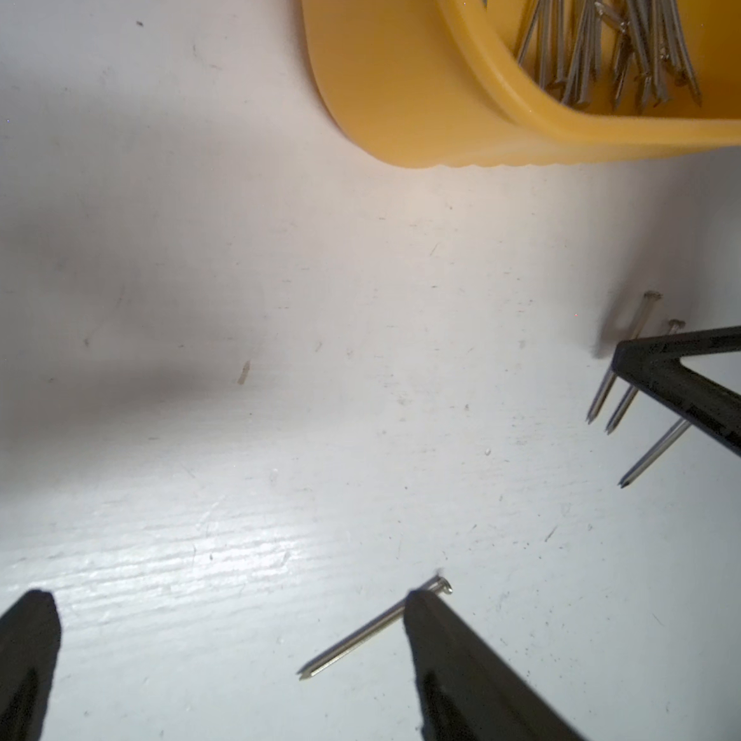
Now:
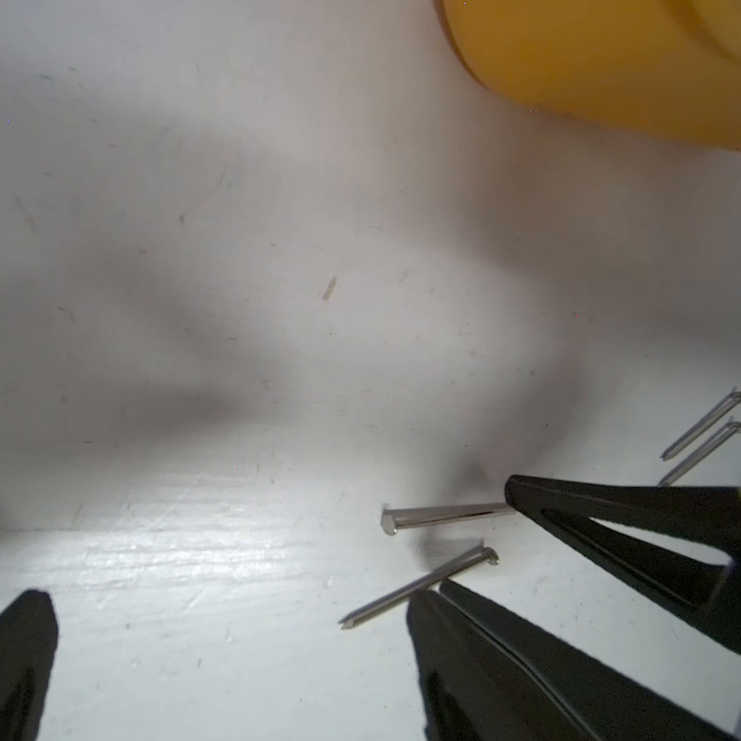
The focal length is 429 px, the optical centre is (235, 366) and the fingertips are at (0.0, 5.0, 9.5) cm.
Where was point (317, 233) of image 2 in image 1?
[224, 326]
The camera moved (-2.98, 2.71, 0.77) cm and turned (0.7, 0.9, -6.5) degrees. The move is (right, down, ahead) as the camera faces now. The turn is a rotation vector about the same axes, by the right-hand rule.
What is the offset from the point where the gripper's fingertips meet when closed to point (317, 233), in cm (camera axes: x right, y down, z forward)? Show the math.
Same point in image 1: (224, 326)
Lens distortion: small
Without the rotation = (224, 326) rotated by (-0.7, -0.9, 6.5) degrees = (222, 330)
Parallax in y = 330 - 233 = 97 px
Pixels from centre = 330 - 366 = -36 px
Depth = (focal length * move down - pixels from centre * move ahead) / parallax = (429 * 2.71 - (-36) * 0.77) / 97 = (1162.59 - (-27.72)) / 97 = 1190.31 / 97 = 12.3 cm
Right of the camera ≈ 2.3 cm
Down from the camera ≈ -3.6 cm
From the fingertips = (right, down, depth) - fingertips = (2.3, -3.6, 12.3) - (0.0, 5.0, 9.5) = (2.3, -8.6, 2.8) cm
Between the fingers? no
